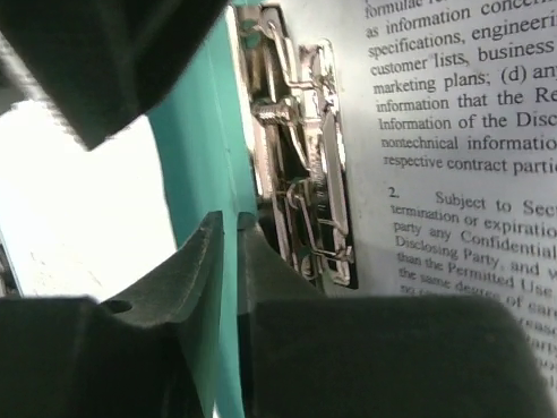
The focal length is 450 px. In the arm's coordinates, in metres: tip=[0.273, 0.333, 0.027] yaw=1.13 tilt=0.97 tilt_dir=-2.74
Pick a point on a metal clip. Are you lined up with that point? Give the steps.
Metal clip: pixel (286, 91)
Going straight down, the gripper lands at: (250, 215)
Error right in the picture ≈ 0.018 m
Error up in the picture ≈ 0.045 m
Picture right, in the arm's axes = (cos(yaw), sin(yaw)) = (cos(1.13), sin(1.13)) = (0.427, 0.904)
Picture up, in the arm's axes = (-sin(yaw), cos(yaw)) = (-0.904, 0.427)
Move = error right * picture right + error up * picture up = 0.018 * (0.427, 0.904) + 0.045 * (-0.904, 0.427) = (-0.033, 0.035) m
Target = tip + move = (0.273, 0.333) + (-0.033, 0.035) = (0.240, 0.368) m
Distance to move = sqrt((-0.033)^2 + 0.035^2) = 0.048 m
Lined up (within 0.02 m)? 0.048 >= 0.02, so no
